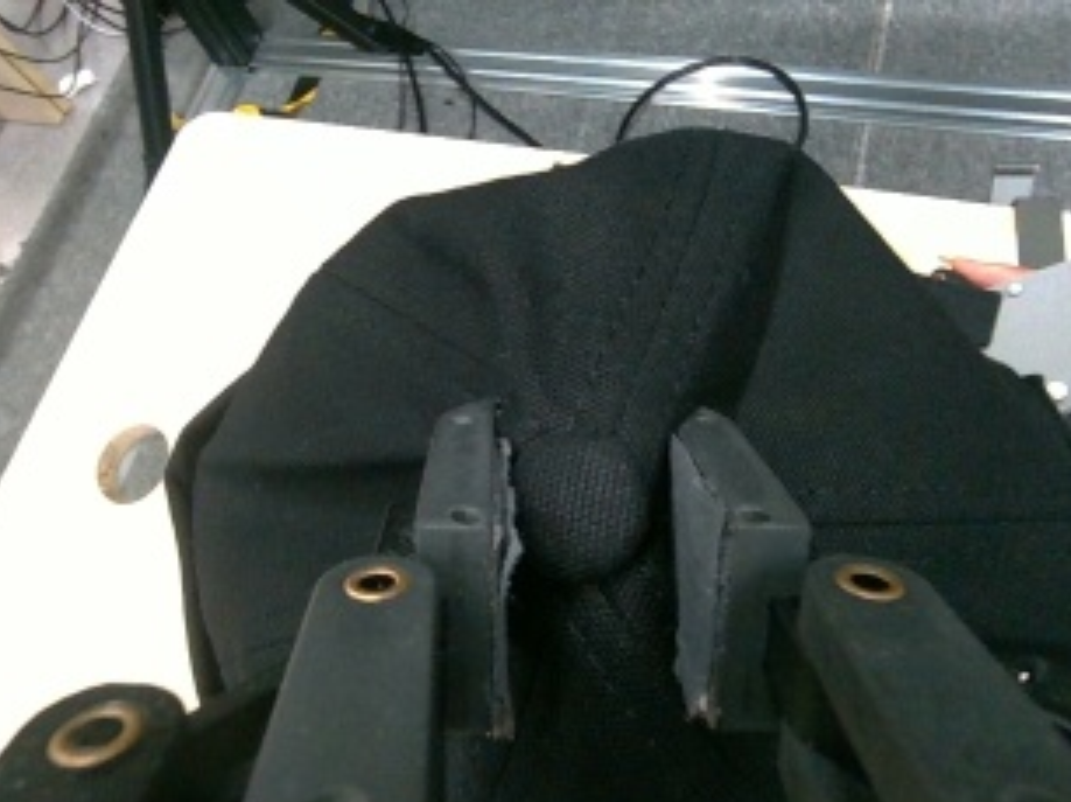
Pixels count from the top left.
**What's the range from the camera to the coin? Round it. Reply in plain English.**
The distance between the lens and the coin is 18 inches.

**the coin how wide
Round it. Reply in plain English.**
The coin has a width of 2 inches.

